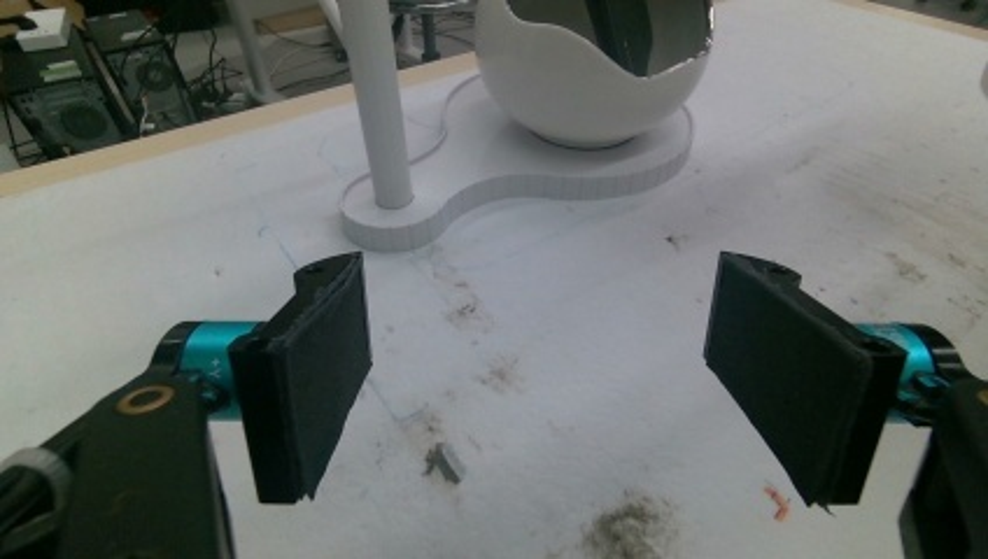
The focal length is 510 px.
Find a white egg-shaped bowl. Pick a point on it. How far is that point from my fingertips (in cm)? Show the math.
Where the fingertips would meet: at (537, 313), depth ≈ 11.4 cm
White egg-shaped bowl: at (565, 89), depth ≈ 25.8 cm
Forward = object depth - fingertip depth = 25.8 - 11.4 = 14.4 cm
Right of the fingertips ≈ 2.6 cm
Down from the fingertips ≈ -10.5 cm
Distance = sqrt(forward^2 + right^2 + down^2) = sqrt(14.4^2 + 2.6^2 + (-10.5)^2) = 18.0 cm
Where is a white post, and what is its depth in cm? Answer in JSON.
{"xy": [376, 26], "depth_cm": 20.7}
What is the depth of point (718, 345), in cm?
10.9
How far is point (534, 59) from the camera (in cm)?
25.3
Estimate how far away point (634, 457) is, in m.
0.182
